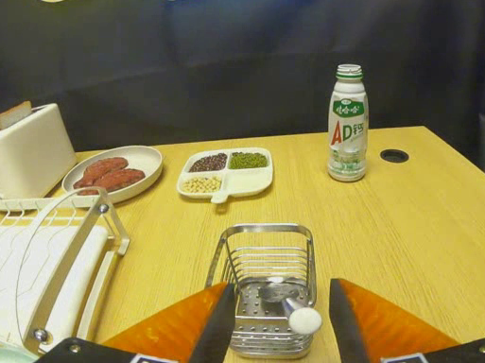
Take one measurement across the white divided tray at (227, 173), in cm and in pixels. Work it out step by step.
Physical span ≈ 16.9 cm
Edge pixels: (177, 181), (273, 171)
Apparent span = √((273 − 177)² + (181 − 171)²) = 97 px
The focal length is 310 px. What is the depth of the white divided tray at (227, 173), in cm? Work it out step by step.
Depth = focal length × physical span / apparent span = 310 × 16.9 / 97 = 54.0 cm
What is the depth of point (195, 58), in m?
0.619
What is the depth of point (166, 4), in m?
0.555
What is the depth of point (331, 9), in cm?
61.7
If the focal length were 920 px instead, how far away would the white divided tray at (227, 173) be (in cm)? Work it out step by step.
Depth = focal length × physical span / apparent span = 920 × 16.9 / 97 = 160.3 cm
